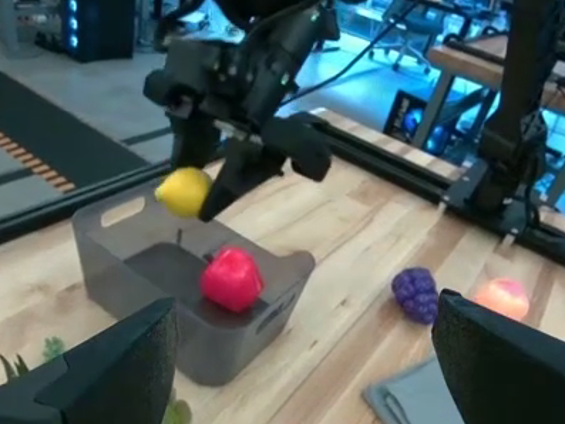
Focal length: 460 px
jaw tip to the lemon distance:
289 millimeters
gap fingertips the tub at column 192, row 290:
379 millimeters
